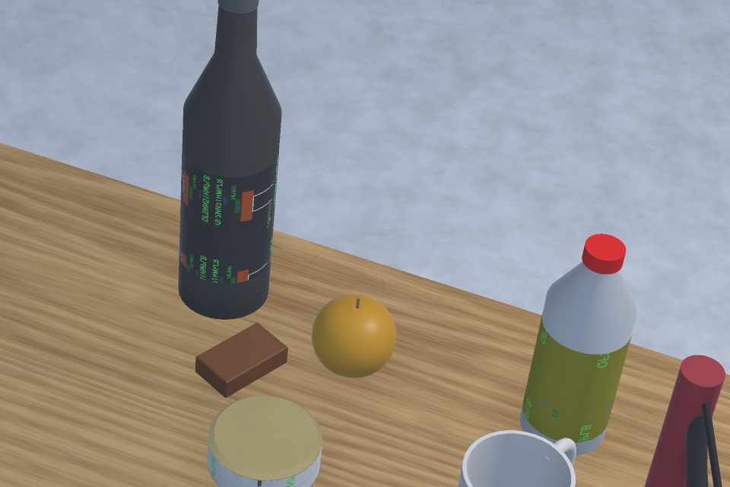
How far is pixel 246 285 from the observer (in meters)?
1.382

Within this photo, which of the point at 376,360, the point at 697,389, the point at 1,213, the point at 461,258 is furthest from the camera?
the point at 461,258

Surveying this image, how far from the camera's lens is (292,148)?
262.1 centimetres

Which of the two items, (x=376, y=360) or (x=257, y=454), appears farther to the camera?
(x=376, y=360)

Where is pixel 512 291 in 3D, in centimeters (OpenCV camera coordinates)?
(21.0, 6.9, 241.5)

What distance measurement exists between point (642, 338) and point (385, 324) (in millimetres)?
1098

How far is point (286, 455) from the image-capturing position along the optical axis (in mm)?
1245

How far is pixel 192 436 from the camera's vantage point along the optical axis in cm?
129.8

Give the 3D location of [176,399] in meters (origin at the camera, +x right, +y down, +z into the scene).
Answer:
(-0.148, 0.122, 1.325)

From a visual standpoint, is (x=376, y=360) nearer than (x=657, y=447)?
No

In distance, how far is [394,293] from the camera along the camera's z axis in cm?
144.3

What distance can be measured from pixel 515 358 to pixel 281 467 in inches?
9.99

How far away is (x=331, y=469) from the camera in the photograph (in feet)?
4.216

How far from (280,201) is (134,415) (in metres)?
1.229

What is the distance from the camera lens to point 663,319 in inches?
94.49

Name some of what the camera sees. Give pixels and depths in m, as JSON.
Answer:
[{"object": "can", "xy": [264, 444], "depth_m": 1.251}]

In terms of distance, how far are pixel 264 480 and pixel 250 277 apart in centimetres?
20.8

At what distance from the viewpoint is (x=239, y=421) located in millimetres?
1267
